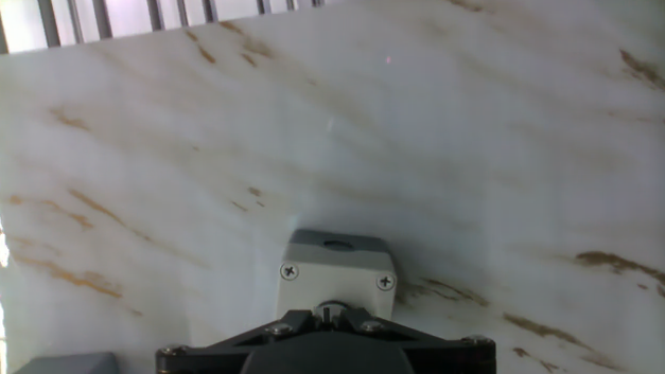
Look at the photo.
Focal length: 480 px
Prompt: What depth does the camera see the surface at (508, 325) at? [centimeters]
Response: 38.6

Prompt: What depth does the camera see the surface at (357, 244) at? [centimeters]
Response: 34.9

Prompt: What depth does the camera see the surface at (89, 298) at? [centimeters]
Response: 38.5

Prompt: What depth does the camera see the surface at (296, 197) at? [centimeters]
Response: 37.3

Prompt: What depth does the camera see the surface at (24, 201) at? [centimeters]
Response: 37.5

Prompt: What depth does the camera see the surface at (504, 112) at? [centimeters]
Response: 36.2

